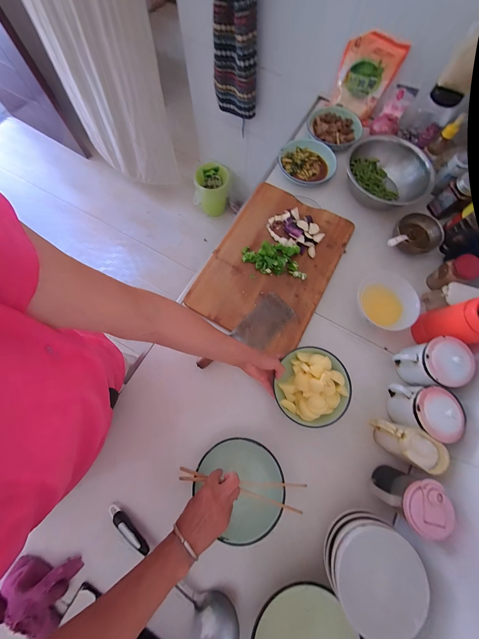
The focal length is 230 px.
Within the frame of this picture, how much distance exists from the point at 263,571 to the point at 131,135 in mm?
1762

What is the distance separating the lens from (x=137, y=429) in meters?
0.672

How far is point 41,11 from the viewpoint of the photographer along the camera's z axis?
94.0cm

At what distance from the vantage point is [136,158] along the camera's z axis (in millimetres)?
1319

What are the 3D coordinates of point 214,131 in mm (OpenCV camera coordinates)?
(-135, -1010, 1222)

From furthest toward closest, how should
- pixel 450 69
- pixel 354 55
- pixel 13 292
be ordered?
pixel 354 55 → pixel 450 69 → pixel 13 292

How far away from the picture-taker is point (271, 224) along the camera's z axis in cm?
66.6

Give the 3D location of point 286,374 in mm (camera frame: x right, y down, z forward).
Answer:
(113, 132, 544)

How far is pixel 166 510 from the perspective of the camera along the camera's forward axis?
566mm

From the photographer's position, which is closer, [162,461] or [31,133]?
[162,461]

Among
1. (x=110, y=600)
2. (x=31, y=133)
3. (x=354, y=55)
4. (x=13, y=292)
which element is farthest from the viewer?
(x=31, y=133)

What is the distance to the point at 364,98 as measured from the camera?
0.755 metres

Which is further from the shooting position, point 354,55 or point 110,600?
point 354,55

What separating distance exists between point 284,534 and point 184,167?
6.013 ft

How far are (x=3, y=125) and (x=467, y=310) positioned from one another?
2.820 metres

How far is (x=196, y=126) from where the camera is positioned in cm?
125.0

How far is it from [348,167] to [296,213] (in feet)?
0.870

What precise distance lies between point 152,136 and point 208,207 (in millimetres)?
438

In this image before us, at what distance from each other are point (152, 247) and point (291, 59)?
115.1 cm

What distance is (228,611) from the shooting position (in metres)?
0.426

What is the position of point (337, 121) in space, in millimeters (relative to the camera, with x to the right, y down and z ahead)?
(339, -683, 782)

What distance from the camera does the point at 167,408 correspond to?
0.703 metres

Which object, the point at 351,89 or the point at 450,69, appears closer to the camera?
the point at 450,69
